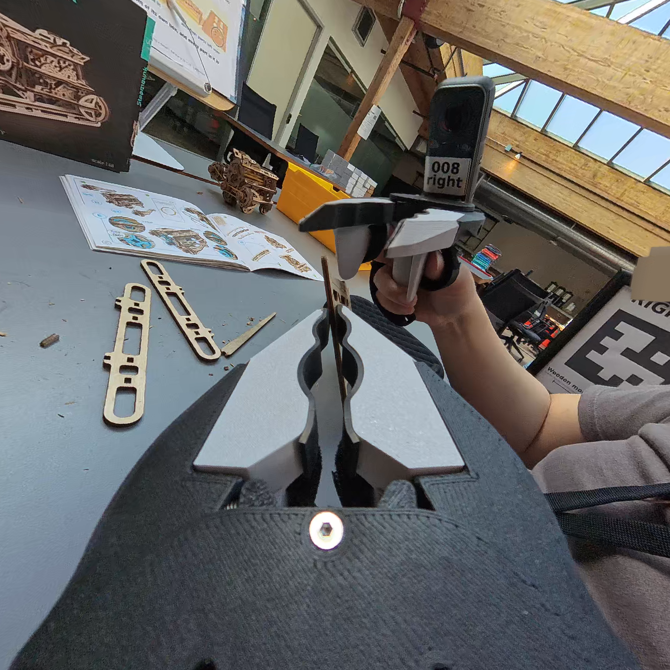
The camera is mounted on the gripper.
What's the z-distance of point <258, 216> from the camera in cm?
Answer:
55.2
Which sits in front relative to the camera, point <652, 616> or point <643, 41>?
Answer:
point <652, 616>
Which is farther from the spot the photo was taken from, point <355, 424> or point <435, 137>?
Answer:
point <435, 137>
